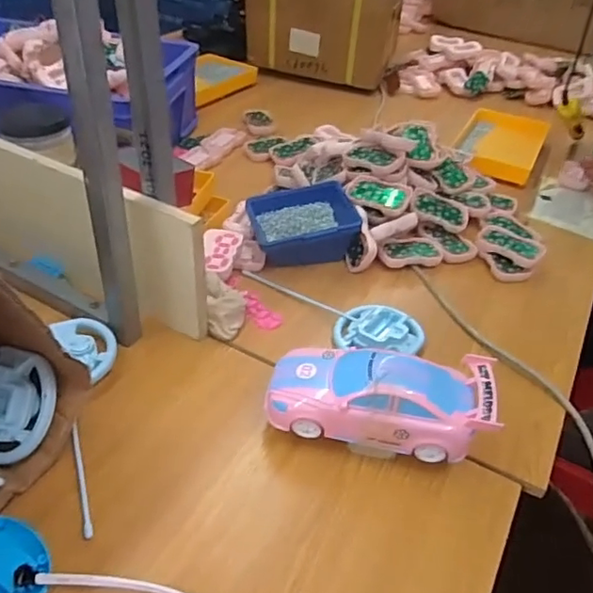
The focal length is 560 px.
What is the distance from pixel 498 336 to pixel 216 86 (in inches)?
32.53

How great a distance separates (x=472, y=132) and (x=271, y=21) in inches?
19.98

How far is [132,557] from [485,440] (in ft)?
1.131

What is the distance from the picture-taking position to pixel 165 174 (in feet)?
1.861

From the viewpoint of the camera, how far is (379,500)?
509 millimetres

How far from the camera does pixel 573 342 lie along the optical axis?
2.210 ft

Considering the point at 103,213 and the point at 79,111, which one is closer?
the point at 79,111

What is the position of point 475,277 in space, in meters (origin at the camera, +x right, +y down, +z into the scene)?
(0.245, -0.026, 0.767)

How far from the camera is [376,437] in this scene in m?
0.505

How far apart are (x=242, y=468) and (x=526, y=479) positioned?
0.268 m

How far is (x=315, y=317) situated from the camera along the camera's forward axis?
679 mm

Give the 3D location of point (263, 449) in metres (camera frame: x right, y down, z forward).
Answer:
(-0.032, 0.147, 0.542)

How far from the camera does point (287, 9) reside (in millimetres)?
1199

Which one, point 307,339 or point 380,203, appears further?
point 380,203

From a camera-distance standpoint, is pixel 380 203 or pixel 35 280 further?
pixel 380 203

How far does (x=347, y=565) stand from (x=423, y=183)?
586mm

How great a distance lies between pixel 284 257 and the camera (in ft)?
2.499

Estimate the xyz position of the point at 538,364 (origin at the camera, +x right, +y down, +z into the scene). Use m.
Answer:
(0.286, 0.081, 0.665)

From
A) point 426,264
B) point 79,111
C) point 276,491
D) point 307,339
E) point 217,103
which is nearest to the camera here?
point 79,111

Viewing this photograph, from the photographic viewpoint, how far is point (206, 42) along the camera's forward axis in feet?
4.792

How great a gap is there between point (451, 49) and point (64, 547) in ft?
4.304

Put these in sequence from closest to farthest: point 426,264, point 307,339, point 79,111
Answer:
point 79,111, point 307,339, point 426,264

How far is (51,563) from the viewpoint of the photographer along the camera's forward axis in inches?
16.85
